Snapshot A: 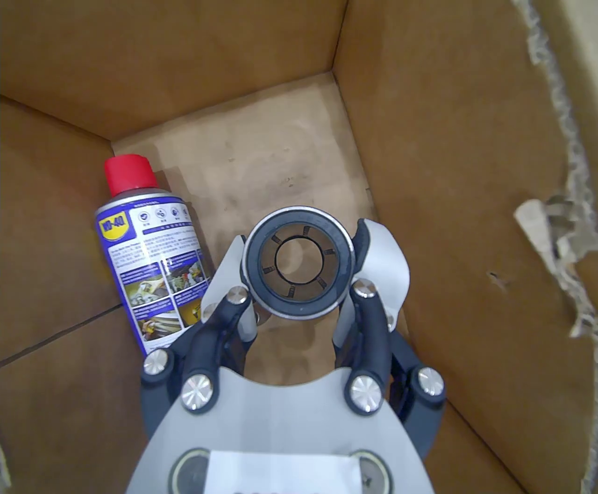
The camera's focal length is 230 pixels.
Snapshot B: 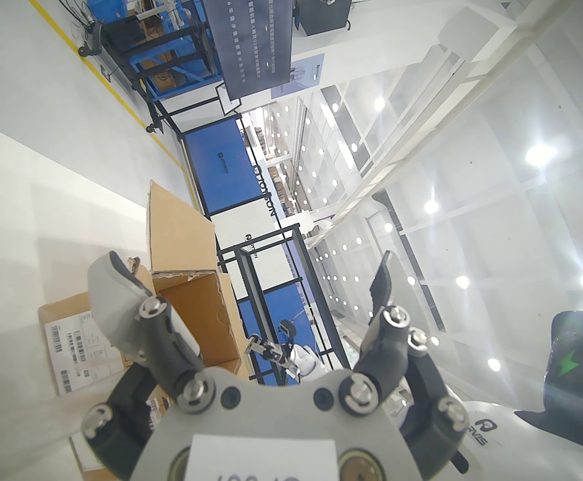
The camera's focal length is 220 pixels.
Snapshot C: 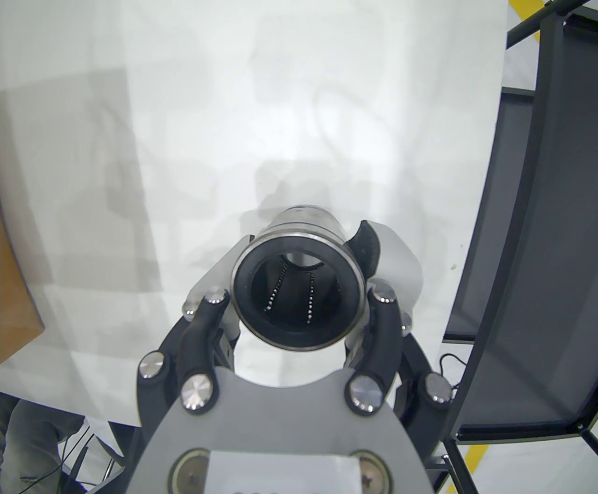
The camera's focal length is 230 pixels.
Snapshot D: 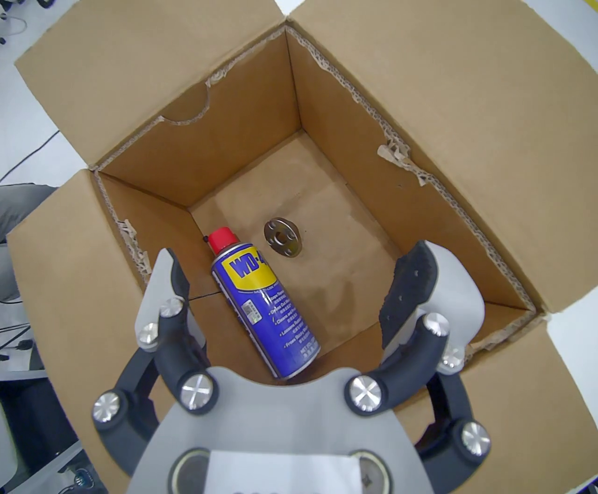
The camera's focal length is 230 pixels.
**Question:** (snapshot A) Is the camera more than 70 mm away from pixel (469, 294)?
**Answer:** yes

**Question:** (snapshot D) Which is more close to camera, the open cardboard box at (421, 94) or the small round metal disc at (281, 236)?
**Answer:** Comparing the open cardboard box at (421, 94) and the small round metal disc at (281, 236), the smaller distance from the camera belongs to the open cardboard box.

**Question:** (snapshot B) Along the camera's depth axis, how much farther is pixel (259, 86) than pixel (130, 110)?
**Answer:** The camera's distance to pixel (259, 86) is greater than its distance to pixel (130, 110) by 462 mm.

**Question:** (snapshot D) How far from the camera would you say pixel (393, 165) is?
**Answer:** Pixel (393, 165) lies at roughly 185 mm from the camera.

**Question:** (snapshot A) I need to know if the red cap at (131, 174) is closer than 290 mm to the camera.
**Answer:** yes

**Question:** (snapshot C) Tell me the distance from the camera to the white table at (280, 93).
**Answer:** The camera is separated from the white table at (280, 93) by 121 mm.

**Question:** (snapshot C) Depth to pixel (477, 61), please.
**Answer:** Looking through the camera, pixel (477, 61) is about 108 mm away.

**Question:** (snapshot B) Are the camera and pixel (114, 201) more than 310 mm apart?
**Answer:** yes

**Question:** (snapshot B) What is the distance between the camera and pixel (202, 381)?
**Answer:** The estimated depth of pixel (202, 381) from the camera is 61 mm.

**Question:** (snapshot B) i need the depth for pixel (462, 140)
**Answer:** Pixel (462, 140) has a depth from the camera of 3941 mm.

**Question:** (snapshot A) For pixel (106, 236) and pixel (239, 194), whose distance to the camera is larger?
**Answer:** Of pixel (106, 236) and pixel (239, 194), the one farther from the camera is pixel (239, 194).

